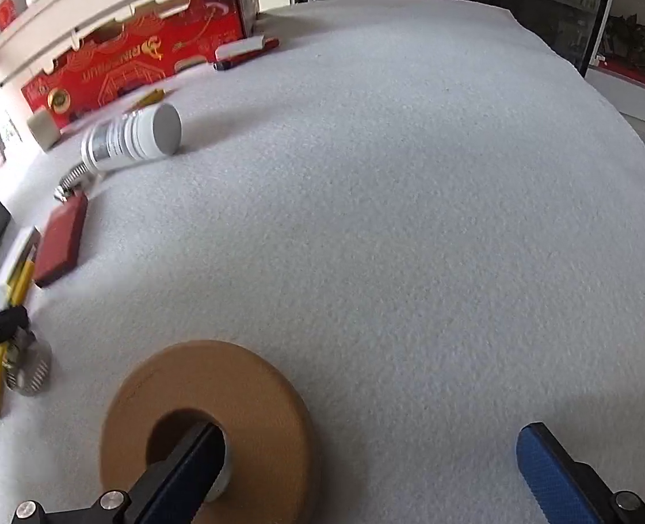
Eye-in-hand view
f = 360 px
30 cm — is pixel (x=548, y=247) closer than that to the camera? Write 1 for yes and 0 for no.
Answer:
1
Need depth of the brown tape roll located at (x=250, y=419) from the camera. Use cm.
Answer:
~10.0 cm
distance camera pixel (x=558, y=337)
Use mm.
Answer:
~118 mm
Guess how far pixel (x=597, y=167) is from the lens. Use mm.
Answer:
~179 mm
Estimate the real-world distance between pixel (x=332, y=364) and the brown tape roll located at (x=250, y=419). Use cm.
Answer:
~3.8 cm
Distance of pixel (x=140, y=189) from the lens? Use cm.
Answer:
~21.2 cm
